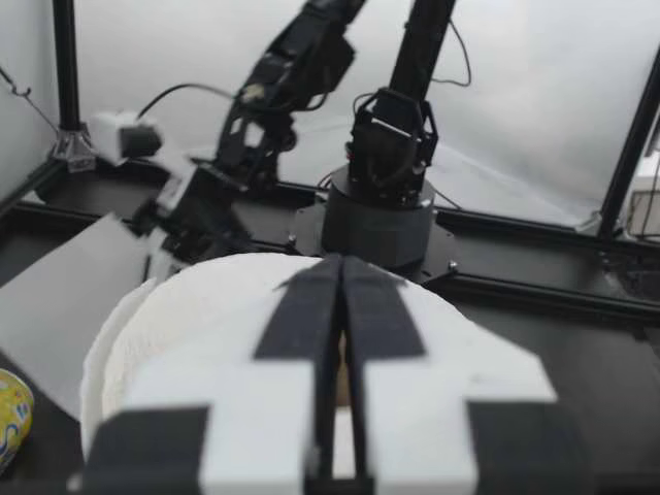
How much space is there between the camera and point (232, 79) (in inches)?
29.62

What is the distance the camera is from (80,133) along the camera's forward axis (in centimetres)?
78.9

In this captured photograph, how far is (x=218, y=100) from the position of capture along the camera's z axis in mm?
768

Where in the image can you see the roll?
(187, 310)
